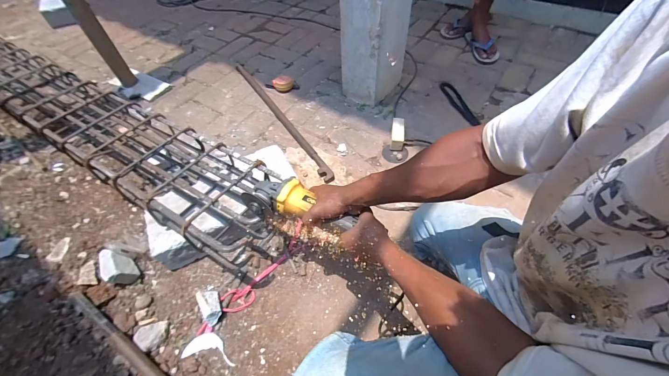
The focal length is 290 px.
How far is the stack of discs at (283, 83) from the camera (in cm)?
124.4
